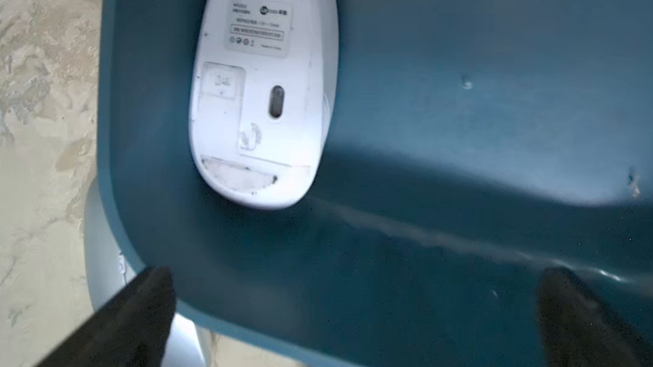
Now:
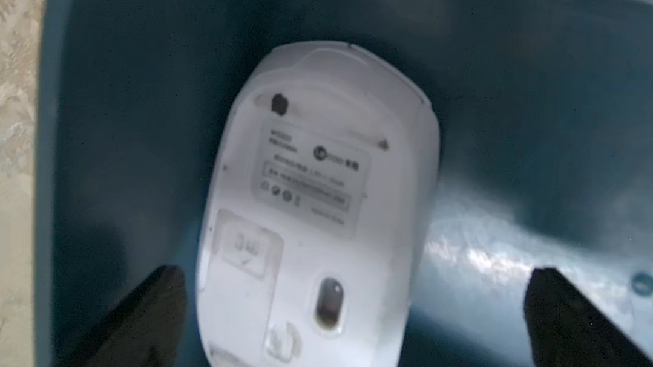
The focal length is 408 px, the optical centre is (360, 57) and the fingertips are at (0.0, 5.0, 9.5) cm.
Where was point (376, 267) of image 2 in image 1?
[301, 69]
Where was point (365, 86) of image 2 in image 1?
out of view
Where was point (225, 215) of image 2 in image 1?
[208, 65]
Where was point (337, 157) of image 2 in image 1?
[274, 10]
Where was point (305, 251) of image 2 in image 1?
[259, 73]
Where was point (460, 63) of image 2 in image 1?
out of view
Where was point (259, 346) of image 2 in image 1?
[234, 146]
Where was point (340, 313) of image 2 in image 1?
[283, 106]
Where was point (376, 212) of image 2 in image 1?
[299, 36]
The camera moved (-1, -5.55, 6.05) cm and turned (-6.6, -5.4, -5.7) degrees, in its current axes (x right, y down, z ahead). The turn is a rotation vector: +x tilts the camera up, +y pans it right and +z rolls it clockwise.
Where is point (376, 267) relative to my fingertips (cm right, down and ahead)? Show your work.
Match in image 1: (301, 69)
Lens distortion: small
With the camera's turn undone = (301, 69) rotated by (6.6, 5.4, 5.7) degrees = (341, 18)
Shift in y = 18 − 267 = -249 px
Pixels from centre = 18 − 57 = -39 px
Depth = (focal length × move down − pixels from centre × move ahead) ÷ shift = (408 × (-5.55) − (-39) × 6.05) ÷ (-249) = (-2264.4 − (-235.95)) ÷ (-249) = -2028.45 ÷ (-249) = 8.1 cm
Right of the camera ≈ 0.3 cm
Down from the camera ≈ 3.9 cm
Offset = (right, down, depth) − fingertips = (0.3, 3.9, 8.1) − (0.0, 5.0, 9.5) = (0.3, -1.1, -1.4) cm
Between the fingers? maybe
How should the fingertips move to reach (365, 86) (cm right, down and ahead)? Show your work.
Match in image 1: out of view, so can't triangulate
Depth by eye ≈ 9.1 cm
Right of the camera = (x − centre x) × depth ÷ focal length = (365 − 360) × 9.1 ÷ 408 = 0.1 cm
Down from the camera = (y − centre y) × depth ÷ focal length = (86 − 57) × 9.1 ÷ 408 = 0.6 cm
Offset = (right, down, depth) − fingertips = (0.1, 0.6, 9.1) − (0.0, 5.0, 9.5) = (0.1, -4.4, -0.4) cm
Between the fingers? no
